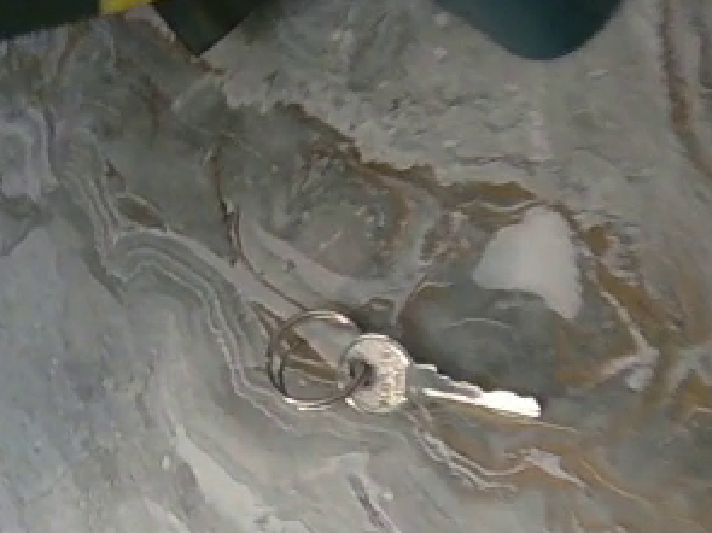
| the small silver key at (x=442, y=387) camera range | 6.9 in |
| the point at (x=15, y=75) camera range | 9.7 in |
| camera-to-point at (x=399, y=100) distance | 7.6 in |
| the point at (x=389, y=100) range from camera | 7.6 in |
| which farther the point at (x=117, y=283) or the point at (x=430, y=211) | The point at (x=117, y=283) |
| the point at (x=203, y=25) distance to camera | 7.4 in |
